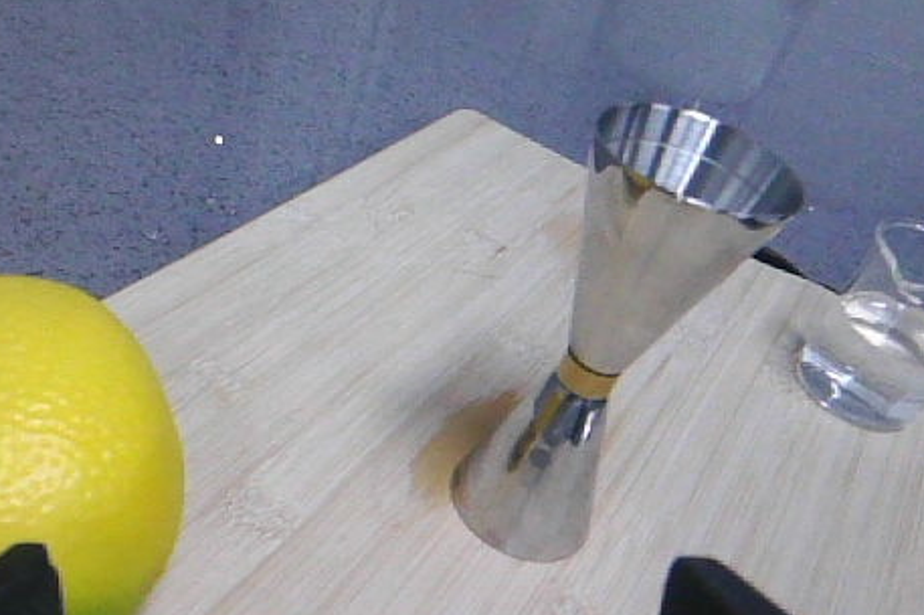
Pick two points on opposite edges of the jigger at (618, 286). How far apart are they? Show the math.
True size ≈ 12.2 cm
Edge pixels: (465, 524), (724, 124)
Size in pixels = √((724 - 465)² + (524 - 124)²) = 477 px
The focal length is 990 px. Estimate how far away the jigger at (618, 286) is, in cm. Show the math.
Distance from the camera = focal length · true size / size in pixels = 990 · 12.2 / 477 = 25.3 cm
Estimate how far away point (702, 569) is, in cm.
10.8
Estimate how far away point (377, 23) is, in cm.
59.3
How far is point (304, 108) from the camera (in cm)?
48.4
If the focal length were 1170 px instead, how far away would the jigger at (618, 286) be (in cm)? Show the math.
Distance from the camera = focal length · true size / size in pixels = 1170 · 12.2 / 477 = 29.9 cm
